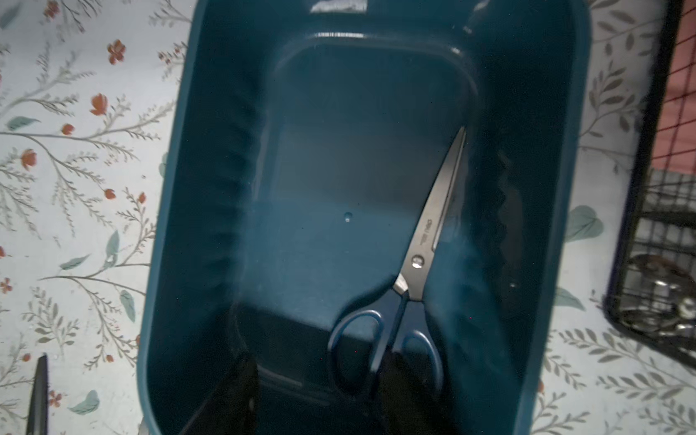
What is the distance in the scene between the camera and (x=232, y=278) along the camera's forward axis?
7.09 inches

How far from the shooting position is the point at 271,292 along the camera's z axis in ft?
0.60

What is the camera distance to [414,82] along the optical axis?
0.18 meters

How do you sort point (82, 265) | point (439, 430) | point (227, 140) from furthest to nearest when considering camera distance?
point (82, 265)
point (227, 140)
point (439, 430)

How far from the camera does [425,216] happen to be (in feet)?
0.58

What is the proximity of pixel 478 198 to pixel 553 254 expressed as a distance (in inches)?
2.40

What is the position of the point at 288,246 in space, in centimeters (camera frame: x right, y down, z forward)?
(-4.0, 1.8, 18.3)

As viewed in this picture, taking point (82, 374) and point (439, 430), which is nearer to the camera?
point (439, 430)

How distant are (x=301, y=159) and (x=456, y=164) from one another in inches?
3.82

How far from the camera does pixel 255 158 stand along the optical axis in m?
0.18

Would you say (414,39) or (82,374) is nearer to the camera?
(414,39)

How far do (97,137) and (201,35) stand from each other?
147 mm

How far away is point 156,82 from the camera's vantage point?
190 mm

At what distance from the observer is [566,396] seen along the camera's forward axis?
0.18m

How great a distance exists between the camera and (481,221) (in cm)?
16.6

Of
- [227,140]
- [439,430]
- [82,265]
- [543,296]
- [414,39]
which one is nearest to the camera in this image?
[439,430]

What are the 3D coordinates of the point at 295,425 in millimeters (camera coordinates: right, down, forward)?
(-32, 116, 170)

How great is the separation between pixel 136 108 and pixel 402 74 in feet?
0.62

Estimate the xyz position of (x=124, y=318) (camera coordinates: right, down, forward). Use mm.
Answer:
(-165, 69, 195)

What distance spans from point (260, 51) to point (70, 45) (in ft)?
0.54

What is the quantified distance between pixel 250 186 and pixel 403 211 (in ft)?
0.33

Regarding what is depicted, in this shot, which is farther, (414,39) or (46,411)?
(46,411)

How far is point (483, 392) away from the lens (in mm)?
138
